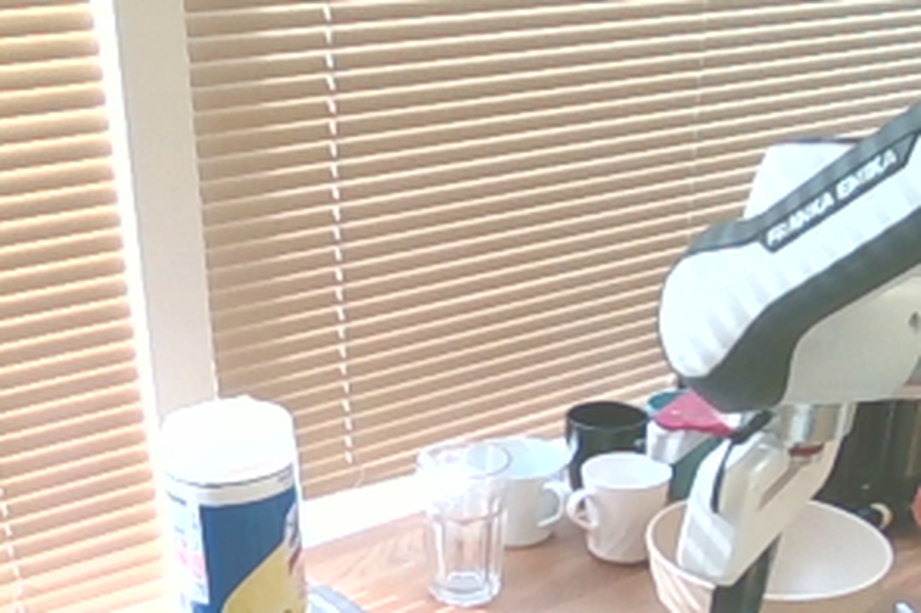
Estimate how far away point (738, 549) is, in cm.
74.0
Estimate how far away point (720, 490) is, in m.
0.73
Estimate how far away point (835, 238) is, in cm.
55.0
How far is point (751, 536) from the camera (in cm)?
75.5
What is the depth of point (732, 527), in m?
0.73
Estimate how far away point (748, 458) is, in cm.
73.8
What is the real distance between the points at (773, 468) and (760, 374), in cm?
15.2
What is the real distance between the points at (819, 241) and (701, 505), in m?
0.22
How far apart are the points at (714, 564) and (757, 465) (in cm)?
6.5
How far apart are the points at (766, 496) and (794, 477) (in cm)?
4.8
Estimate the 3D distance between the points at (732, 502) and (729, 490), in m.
0.008
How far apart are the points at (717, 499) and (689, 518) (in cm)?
2.3
